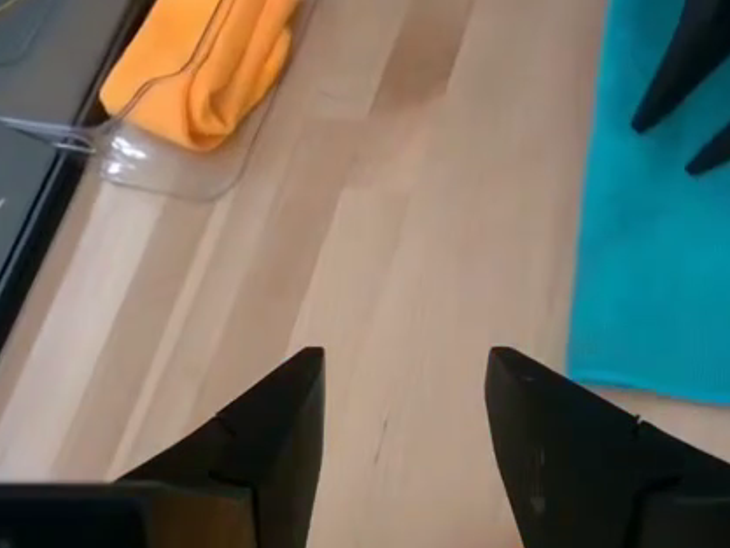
range to the surface at [230, 459]: 6.5 centimetres
range to the surface at [550, 365]: 27.9 centimetres
range to the surface at [238, 91]: 40.1 centimetres
